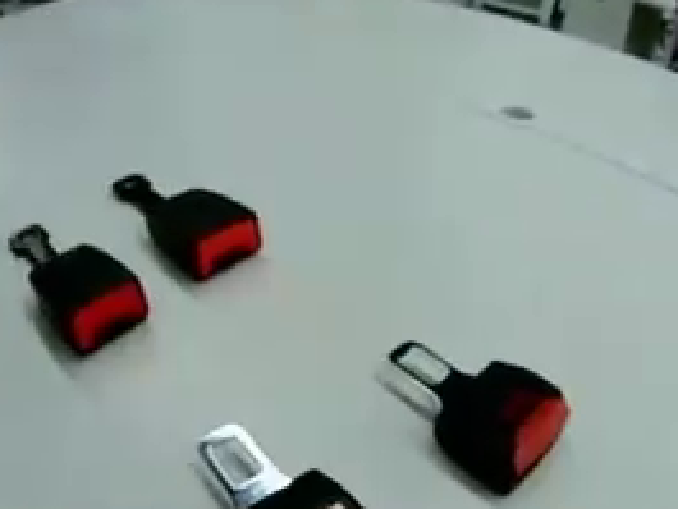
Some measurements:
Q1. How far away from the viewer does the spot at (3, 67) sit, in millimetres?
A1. 797

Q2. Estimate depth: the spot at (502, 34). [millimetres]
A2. 971

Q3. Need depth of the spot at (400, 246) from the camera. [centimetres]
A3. 37.1

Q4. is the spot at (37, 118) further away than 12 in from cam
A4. yes

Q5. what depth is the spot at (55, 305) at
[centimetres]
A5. 27.0

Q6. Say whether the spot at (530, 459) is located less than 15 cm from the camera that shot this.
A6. no

